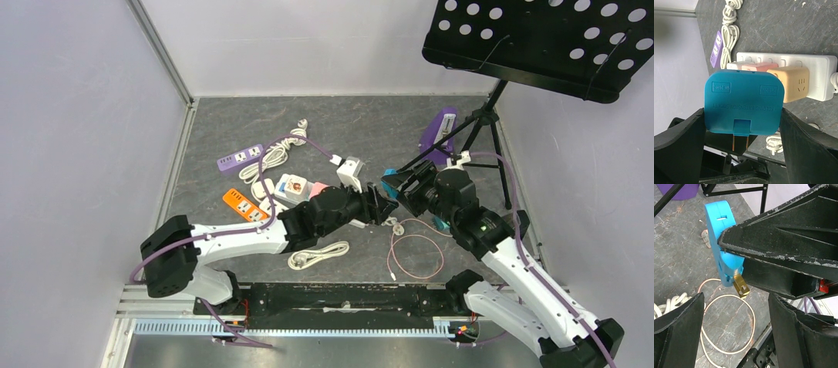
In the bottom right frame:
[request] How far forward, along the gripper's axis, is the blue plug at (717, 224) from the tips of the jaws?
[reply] 0.017 m
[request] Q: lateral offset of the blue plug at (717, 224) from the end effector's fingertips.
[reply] 0.012 m left
